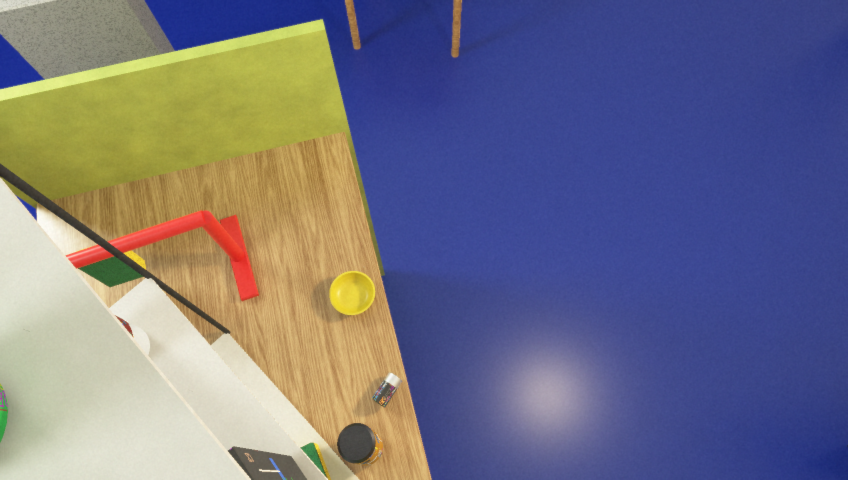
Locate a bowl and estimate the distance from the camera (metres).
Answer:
(352, 293), 1.039 metres

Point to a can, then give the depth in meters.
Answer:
(359, 444), 0.824 meters

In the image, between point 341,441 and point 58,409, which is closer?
point 58,409

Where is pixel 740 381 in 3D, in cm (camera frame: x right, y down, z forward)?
(96.5, 43.2, 184.1)

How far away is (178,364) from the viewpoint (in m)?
0.70

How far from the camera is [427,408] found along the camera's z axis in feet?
6.00

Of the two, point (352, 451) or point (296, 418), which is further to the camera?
point (296, 418)

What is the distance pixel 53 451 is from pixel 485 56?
7.051 ft

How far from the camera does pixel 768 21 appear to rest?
7.691ft

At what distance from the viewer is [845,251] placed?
78.36 inches

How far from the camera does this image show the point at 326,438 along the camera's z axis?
95.6cm

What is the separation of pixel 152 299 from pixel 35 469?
1.204 ft

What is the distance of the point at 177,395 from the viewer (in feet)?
1.29

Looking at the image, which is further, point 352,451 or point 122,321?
point 352,451

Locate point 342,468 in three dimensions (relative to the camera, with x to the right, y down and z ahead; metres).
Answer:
(-0.126, 0.352, 0.931)

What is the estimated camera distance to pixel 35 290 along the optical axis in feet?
1.38

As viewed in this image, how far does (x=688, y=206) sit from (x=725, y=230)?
0.462 ft

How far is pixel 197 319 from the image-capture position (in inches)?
40.59

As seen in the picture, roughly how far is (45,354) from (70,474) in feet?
0.27
